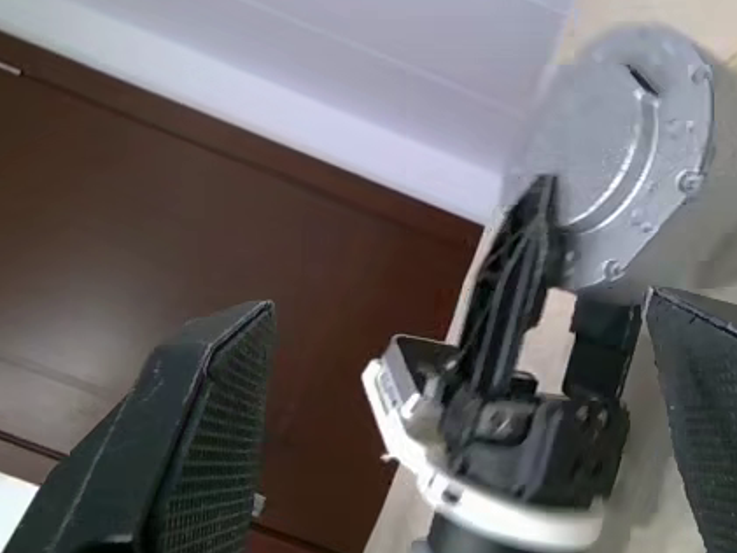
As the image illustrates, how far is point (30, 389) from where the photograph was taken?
134.9 centimetres

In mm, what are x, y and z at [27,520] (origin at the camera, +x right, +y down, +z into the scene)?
(-30, 21, 62)

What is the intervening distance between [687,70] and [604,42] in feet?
0.12

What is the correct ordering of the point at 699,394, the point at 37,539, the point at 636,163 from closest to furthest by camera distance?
the point at 37,539 < the point at 699,394 < the point at 636,163

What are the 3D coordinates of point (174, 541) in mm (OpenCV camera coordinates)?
(-18, 24, 64)

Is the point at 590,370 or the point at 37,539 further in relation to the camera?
the point at 590,370

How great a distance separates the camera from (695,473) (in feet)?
0.29

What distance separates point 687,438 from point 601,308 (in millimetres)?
134

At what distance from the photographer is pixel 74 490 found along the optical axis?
0.209 feet

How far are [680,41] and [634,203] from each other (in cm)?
4.8

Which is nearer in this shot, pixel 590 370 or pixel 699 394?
pixel 699 394

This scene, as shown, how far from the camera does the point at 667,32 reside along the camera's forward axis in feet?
0.65

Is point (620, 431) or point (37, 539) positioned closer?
point (37, 539)

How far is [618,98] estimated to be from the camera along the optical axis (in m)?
0.20

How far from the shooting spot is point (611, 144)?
199 mm

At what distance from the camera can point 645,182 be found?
0.19 m

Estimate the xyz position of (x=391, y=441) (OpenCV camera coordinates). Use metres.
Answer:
(0.008, 0.059, 0.250)

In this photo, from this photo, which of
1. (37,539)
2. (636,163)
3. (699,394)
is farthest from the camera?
(636,163)

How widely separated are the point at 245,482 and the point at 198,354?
0.81 inches

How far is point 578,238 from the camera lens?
208 mm

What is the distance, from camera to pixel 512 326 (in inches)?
8.29

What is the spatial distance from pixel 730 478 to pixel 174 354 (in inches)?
2.55

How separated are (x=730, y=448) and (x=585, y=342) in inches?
6.11
